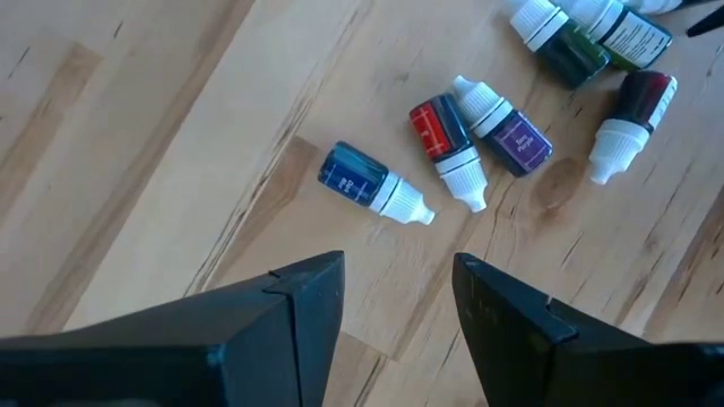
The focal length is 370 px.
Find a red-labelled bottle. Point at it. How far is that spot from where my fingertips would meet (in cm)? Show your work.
Where the fingertips would meet: pixel (405, 266), depth ~ 10.9 cm
Red-labelled bottle: pixel (436, 118), depth ~ 14.7 cm
Ahead = object depth - fingertip depth = 14.7 - 10.9 = 3.8 cm
Right of the fingertips ~ 1.6 cm
Down from the fingertips ~ -5.3 cm
Distance = sqrt(ahead**2 + right**2 + down**2) = sqrt(3.8**2 + 1.6**2 + (-5.3)**2) = 6.7 cm
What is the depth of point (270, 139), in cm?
16.0
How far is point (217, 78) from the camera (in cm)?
15.9
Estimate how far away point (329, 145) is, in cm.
16.0
